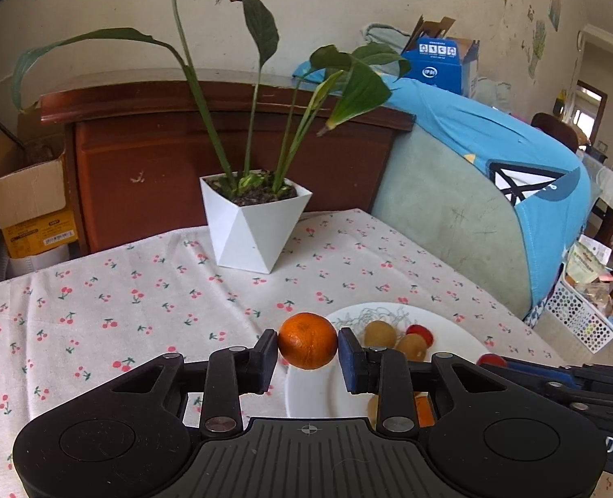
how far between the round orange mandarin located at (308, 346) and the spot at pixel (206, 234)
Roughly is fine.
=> ~25 cm.
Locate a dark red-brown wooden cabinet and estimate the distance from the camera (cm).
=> (155, 161), 27 cm
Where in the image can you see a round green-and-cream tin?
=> No round green-and-cream tin in view.
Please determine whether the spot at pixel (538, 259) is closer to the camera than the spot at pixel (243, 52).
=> Yes.
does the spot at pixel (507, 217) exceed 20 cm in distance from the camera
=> Yes.
